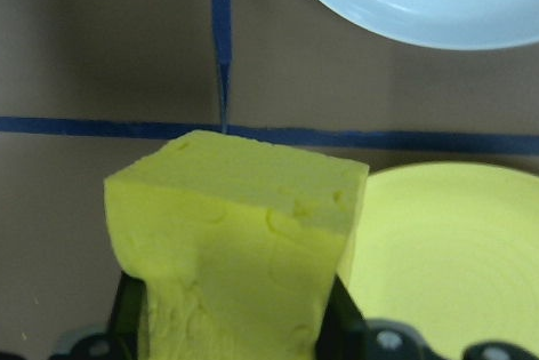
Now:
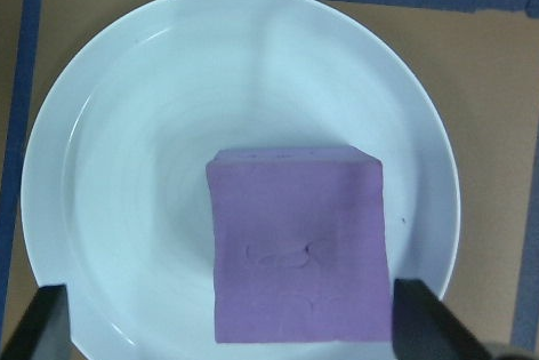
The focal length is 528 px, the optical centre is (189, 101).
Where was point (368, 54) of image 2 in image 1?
out of view
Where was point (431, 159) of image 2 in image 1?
out of view
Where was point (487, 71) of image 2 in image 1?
out of view
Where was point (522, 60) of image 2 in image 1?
out of view
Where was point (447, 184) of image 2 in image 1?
out of view
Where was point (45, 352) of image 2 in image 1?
on the gripper
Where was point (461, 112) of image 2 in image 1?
out of view
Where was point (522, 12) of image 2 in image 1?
out of view
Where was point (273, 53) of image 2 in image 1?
out of view
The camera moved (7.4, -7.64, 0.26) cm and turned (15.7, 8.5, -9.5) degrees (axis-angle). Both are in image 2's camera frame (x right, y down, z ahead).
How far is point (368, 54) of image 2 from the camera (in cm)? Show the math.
Match in image 1: out of view, so can't triangulate
Estimated depth ≈ 23.0 cm
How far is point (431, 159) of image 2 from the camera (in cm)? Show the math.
Match in image 1: out of view, so can't triangulate
Estimated depth ≈ 22.5 cm
